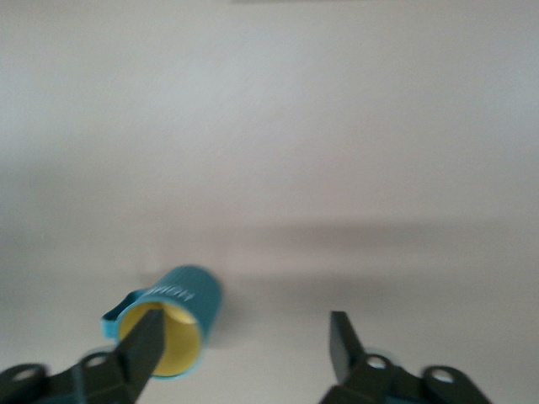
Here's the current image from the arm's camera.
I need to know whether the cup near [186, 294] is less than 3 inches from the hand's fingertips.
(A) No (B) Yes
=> A
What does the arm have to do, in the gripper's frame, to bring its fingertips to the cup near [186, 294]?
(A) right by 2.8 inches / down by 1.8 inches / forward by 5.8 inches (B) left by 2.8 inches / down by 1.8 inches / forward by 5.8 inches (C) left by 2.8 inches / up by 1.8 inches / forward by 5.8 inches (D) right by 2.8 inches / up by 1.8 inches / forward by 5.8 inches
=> B
